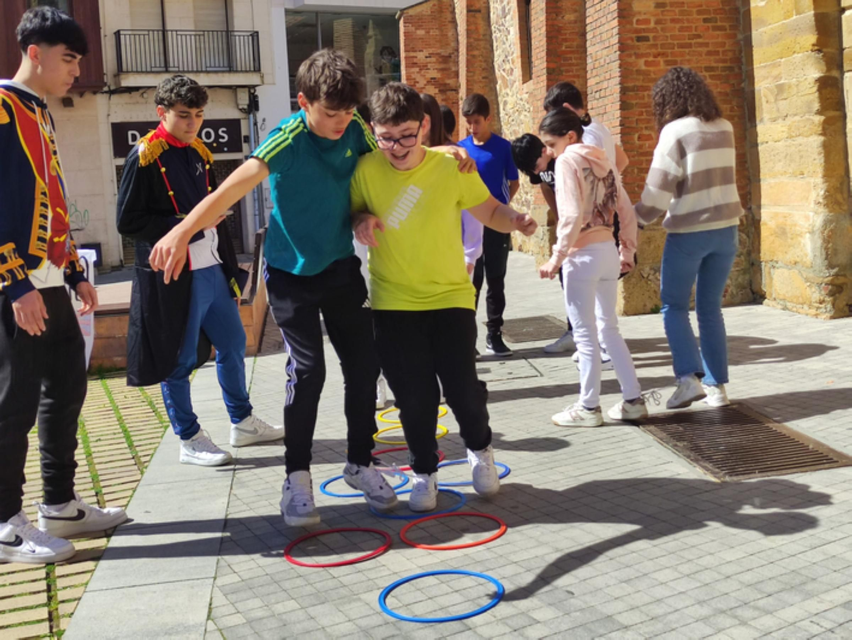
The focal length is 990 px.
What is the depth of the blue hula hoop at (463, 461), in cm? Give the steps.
Opposite edges: (439, 468), (506, 464)
Actual size ~ 35.2 cm
Size in pixels = sqrt((506 - 439)**2 + (468 - 464)**2) = 67 px
Distance = focal length * actual size / size in pixels = 990 * 35.2 / 67 = 520.1 cm
